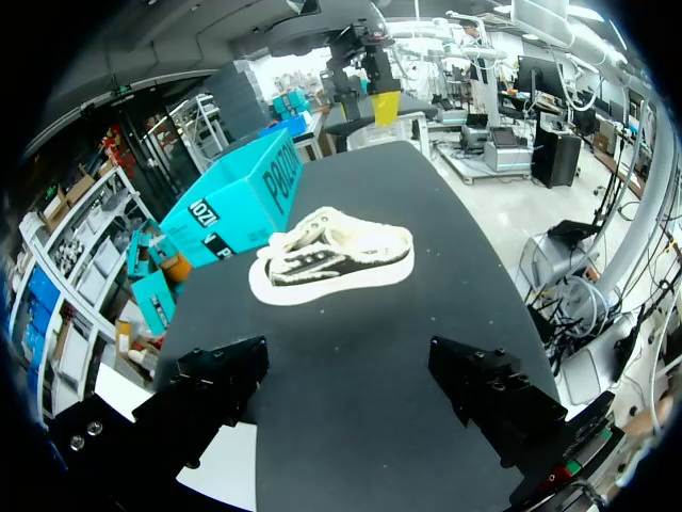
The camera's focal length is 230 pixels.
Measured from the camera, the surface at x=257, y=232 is 43.7 centimeters away.
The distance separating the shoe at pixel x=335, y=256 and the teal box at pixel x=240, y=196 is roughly 24.1 centimeters.
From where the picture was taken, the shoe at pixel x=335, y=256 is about 27.3 centimeters away.
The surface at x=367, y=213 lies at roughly 44.5 centimeters from the camera.
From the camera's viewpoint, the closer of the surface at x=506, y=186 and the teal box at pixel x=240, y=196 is the teal box at pixel x=240, y=196.
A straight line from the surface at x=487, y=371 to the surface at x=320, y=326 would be 26.2 centimeters long.
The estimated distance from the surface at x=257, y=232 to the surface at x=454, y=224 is 38.4 centimeters.
